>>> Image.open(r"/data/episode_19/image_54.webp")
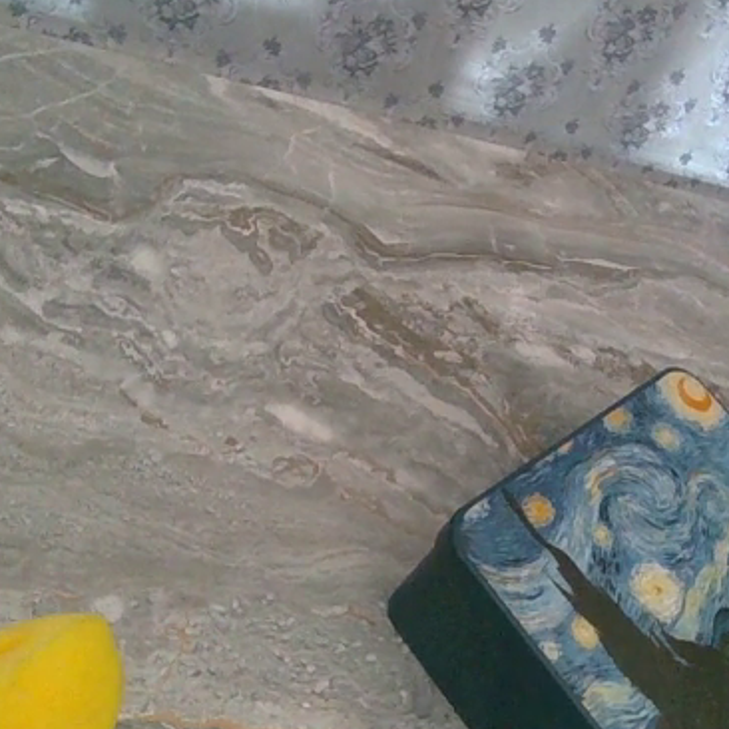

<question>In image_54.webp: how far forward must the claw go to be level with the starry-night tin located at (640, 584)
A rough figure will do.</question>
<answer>6 inches</answer>
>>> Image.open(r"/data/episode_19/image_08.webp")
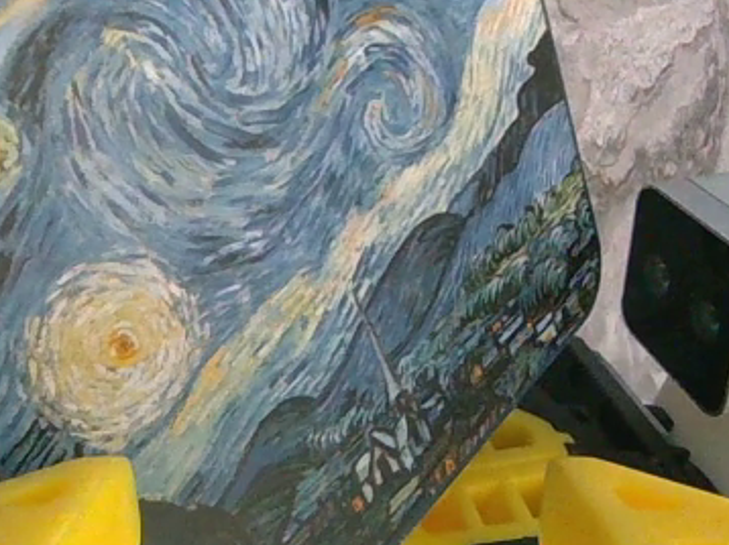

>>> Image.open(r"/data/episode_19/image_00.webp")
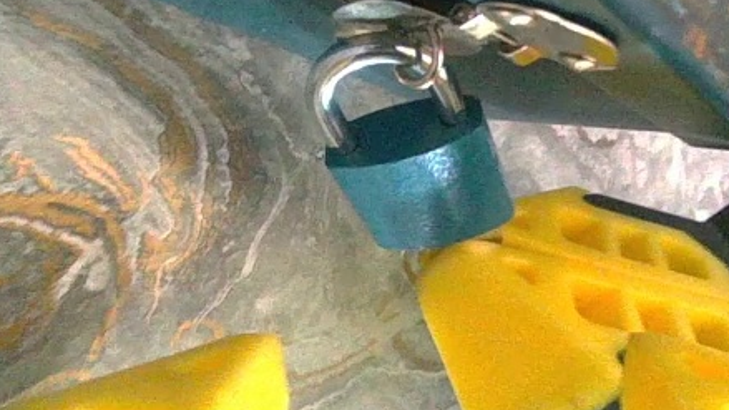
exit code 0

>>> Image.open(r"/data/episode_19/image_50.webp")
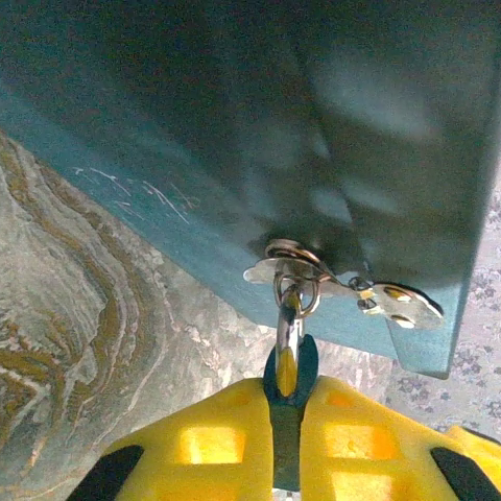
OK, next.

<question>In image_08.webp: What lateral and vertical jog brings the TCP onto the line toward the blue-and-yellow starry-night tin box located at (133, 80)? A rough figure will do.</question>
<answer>1 inch left, 2 inches up</answer>
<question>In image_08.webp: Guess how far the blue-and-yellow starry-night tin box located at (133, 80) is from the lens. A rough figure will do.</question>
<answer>4 inches</answer>
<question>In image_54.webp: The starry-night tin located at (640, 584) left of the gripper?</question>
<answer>No</answer>
